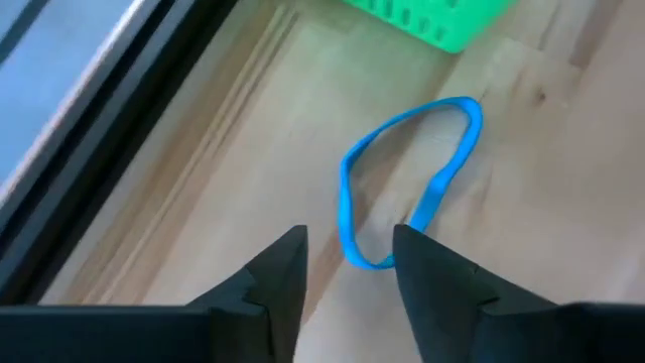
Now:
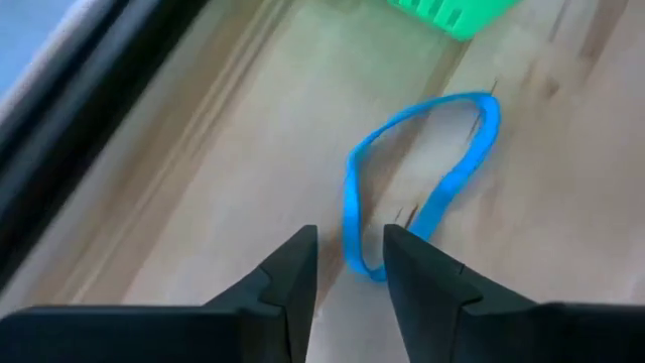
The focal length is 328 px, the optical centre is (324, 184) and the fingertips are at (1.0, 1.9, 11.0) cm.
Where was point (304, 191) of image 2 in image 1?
[305, 192]
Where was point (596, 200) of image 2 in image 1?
[585, 197]
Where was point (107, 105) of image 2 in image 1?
[136, 120]
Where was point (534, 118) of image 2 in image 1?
[523, 123]
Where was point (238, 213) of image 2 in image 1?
[247, 213]
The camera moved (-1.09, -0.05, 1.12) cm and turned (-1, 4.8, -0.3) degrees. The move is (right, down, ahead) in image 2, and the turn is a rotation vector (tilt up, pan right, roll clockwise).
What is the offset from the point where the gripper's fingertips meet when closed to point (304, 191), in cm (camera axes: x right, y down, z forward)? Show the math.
Same point in image 1: (305, 192)
Lens distortion: small
With the camera's turn undone = (305, 192) rotated by (1, -4.8, 0.3) degrees = (277, 186)
Shift in x = 277 - 304 = -27 px
Pixels from centre = 277 - 324 = -47 px
Depth = (focal length × move right - pixels from centre × move ahead) / shift = (328 × (-1.09) - (-47) × 1.12) / (-27) = (-357.52 - (-52.64)) / (-27) = -304.88 / (-27) = 11.3 cm
Right of the camera = (x - centre x) × depth / focal length = (304 - 324) × 11.3 / 328 = -0.7 cm
Down from the camera = (y - centre y) × depth / focal length = (191 - 184) × 11.3 / 328 = 0.2 cm
Offset = (right, down, depth) - fingertips = (-0.7, 0.2, 11.3) - (1.0, 1.9, 11.0) = (-1.7, -1.7, 0.3) cm
Between the fingers? maybe
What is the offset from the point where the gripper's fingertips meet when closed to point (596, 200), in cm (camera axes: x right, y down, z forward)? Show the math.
Same point in image 1: (585, 197)
Lens distortion: small
With the camera's turn undone = (585, 197) rotated by (1, -4.8, 0.3) degrees = (543, 192)
Shift in x = 543 - 596 = -53 px
Pixels from centre = 543 - 324 = 219 px
Depth = (focal length × move right - pixels from centre × move ahead) / shift = (328 × (-1.09) - 219 × 1.12) / (-53) = (-357.52 - 245.28) / (-53) = -602.8 / (-53) = 11.4 cm
Right of the camera ≈ 9.6 cm
Down from the camera ≈ 0.6 cm
Offset = (right, down, depth) - fingertips = (9.6, 0.6, 11.4) - (1.0, 1.9, 11.0) = (8.6, -1.3, 0.4) cm
Between the fingers? no
